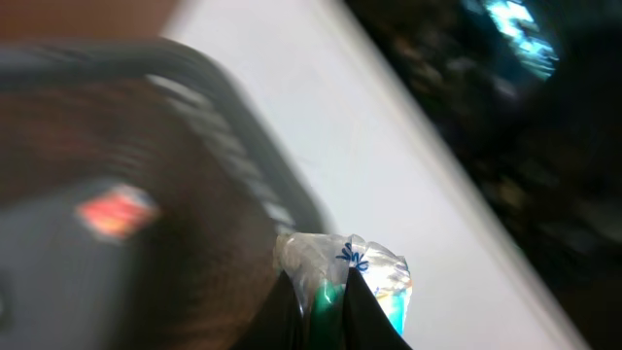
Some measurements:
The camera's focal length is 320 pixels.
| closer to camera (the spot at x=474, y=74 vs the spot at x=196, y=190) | spot at x=196, y=190 |
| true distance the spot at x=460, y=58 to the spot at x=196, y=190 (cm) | 188 |
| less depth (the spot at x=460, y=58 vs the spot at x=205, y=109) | spot at x=205, y=109 |
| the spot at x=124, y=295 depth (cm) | 40 |
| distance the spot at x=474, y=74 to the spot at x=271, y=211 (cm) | 186 |
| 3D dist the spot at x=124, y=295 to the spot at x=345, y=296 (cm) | 43 |
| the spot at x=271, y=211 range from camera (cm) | 41 |
